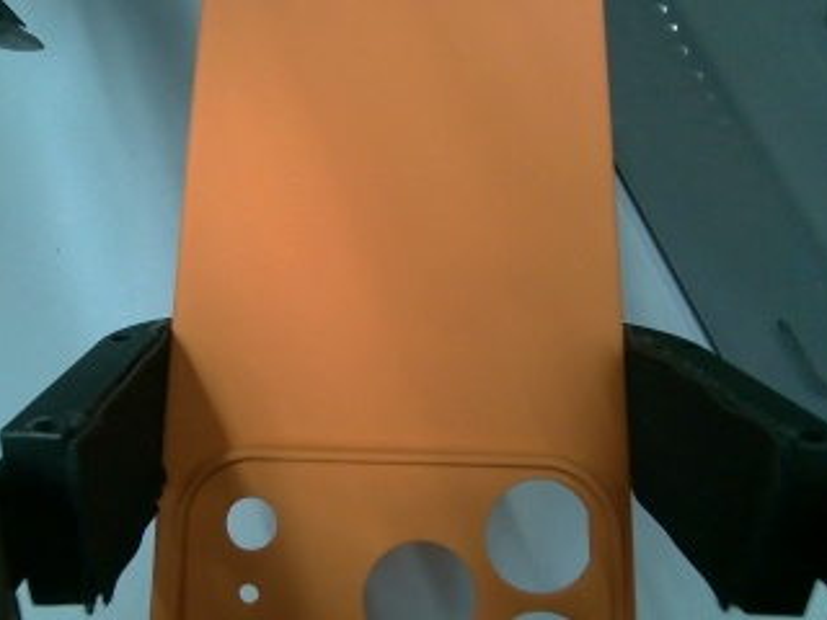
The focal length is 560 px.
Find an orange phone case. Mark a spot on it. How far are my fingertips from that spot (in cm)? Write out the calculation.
Where the fingertips would meet: pixel (379, 342), depth ≈ 11.2 cm
Orange phone case: pixel (399, 381), depth ≈ 7.8 cm
Forward = object depth - fingertip depth = 7.8 - 11.2 = -3.4 cm
Right of the fingertips ≈ 0.0 cm
Down from the fingertips ≈ 0.3 cm
Straight-line distance = sqrt(forward^2 + right^2 + down^2) = sqrt((-3.4)^2 + 0.0^2 + 0.3^2) = 3.4 cm
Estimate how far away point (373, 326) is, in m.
0.080
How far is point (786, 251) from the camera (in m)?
0.147
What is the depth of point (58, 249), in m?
0.152
